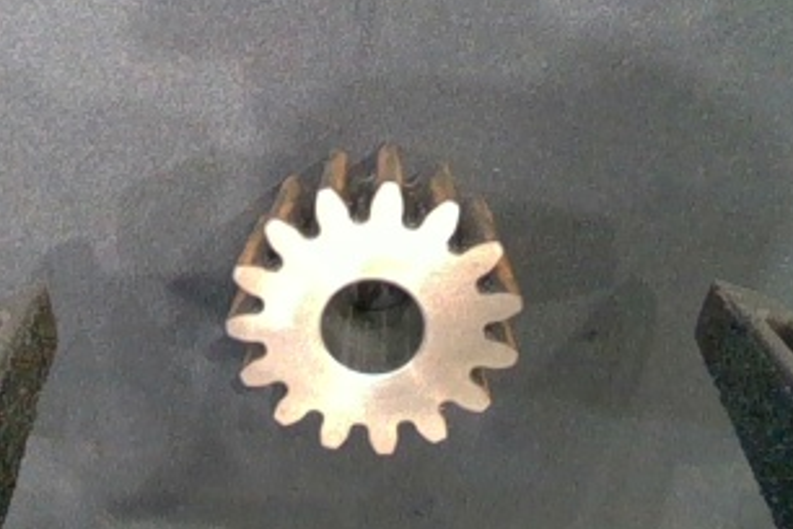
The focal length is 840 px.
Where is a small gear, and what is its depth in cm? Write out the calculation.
Location: (377, 307)
Endpoints: (239, 339), (508, 264)
Size in the image = √((508 - 239)² + (339 - 264)²) = 279 px
Actual size ≈ 4.0 cm
Distance = focal length × actual size / size in the image = 840 × 4.0 / 279 = 12.0 cm
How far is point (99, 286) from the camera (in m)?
0.15
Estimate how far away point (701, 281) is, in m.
0.14
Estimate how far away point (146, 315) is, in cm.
15.1
